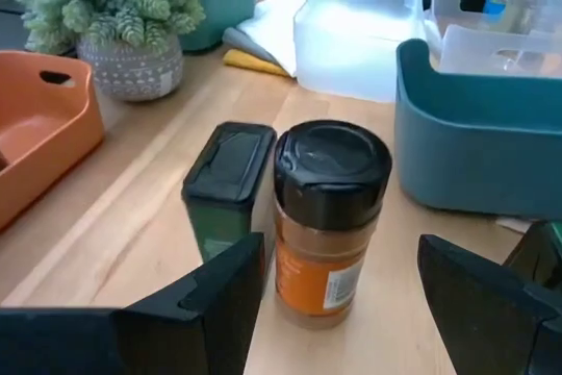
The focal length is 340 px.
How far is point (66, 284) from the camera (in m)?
0.201
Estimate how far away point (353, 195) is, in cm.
11.5
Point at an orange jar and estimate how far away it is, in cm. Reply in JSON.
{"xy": [333, 160], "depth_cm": 12.2}
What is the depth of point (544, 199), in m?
0.215
